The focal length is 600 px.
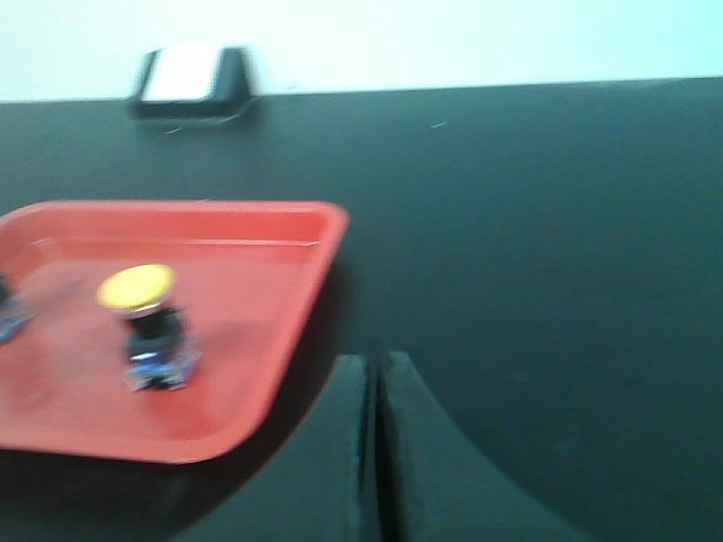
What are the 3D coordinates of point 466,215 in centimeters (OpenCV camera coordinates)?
(9.3, -5.0, 53.5)

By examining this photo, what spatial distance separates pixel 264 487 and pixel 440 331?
0.351 meters

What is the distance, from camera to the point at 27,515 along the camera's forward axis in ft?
1.112

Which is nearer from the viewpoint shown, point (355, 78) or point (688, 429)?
point (688, 429)

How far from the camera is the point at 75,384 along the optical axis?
1.356 feet

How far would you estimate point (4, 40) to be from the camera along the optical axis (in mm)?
906

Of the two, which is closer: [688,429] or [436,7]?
[688,429]

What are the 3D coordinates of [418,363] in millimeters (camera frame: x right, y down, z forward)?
(37, 61, 394)

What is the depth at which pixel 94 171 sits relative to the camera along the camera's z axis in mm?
709

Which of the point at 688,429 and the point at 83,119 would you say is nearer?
the point at 688,429

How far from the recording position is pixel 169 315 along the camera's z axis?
15.12 inches

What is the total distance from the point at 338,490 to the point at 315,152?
2.076 feet

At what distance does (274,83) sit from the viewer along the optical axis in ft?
2.801

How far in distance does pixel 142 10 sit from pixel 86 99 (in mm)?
185

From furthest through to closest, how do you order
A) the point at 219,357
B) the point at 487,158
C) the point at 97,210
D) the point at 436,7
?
the point at 436,7, the point at 487,158, the point at 97,210, the point at 219,357

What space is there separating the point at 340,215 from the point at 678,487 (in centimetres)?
30.4

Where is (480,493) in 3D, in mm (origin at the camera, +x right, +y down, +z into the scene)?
(14, 26, 72)

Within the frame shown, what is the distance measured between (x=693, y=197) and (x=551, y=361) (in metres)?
0.245

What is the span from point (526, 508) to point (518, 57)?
77.6 centimetres

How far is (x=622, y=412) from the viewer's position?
34.6cm

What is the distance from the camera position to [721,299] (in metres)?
0.411

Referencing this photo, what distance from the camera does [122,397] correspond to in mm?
399

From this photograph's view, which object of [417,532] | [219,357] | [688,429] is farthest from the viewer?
[219,357]
